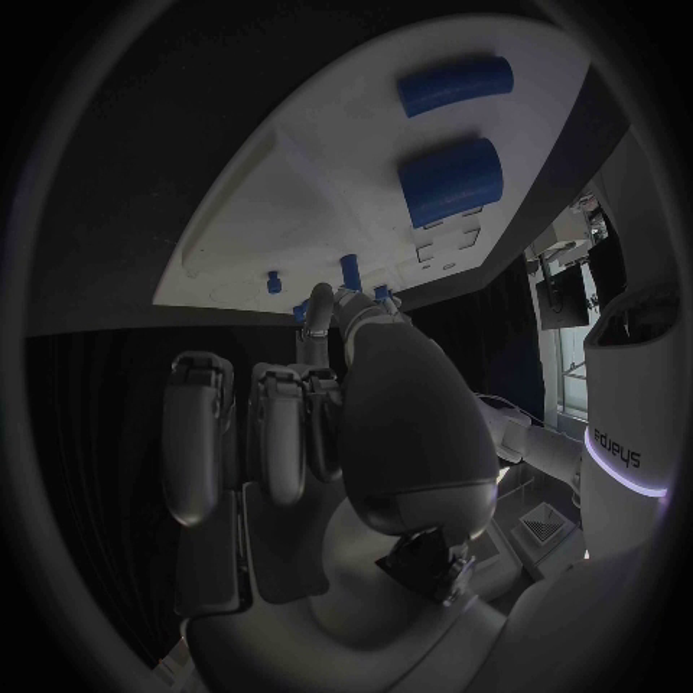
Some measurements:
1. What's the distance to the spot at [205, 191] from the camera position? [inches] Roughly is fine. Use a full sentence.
The spot at [205, 191] appears at a camera distance of 3 inches.
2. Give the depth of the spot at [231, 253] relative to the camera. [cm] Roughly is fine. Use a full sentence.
From where the picture was taken, the spot at [231, 253] is about 12 centimeters away.
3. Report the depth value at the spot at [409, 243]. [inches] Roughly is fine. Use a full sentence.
The range from the camera to the spot at [409, 243] is 8 inches.
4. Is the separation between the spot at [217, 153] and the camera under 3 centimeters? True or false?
false
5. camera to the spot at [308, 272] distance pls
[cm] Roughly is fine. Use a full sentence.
The depth of the spot at [308, 272] is 19 centimeters.
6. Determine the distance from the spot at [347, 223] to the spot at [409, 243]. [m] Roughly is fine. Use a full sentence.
The spot at [409, 243] lies at a distance from the spot at [347, 223] of about 0.11 meters.
